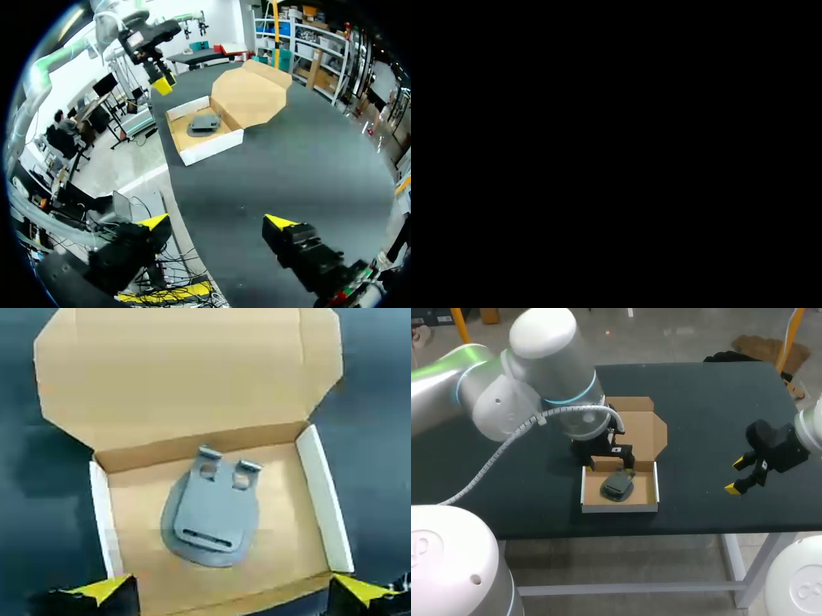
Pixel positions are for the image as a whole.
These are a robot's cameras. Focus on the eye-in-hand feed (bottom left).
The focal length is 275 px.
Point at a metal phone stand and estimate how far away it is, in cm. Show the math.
Pixel: (211, 516)
Edge pixels: (196, 561), (229, 462)
Size in the image = sqrt((229 - 196)^2 + (561 - 462)^2) = 104 px
Real size ≈ 9.0 cm
Distance = focal length * real size / size in the image = 275 * 9.0 / 104 = 23.8 cm
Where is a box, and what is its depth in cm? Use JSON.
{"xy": [325, 516], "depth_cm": 24.2}
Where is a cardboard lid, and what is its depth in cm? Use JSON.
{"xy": [186, 345], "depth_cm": 19.3}
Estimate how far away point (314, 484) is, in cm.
25.0
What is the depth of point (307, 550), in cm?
25.0
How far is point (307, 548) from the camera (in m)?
0.250
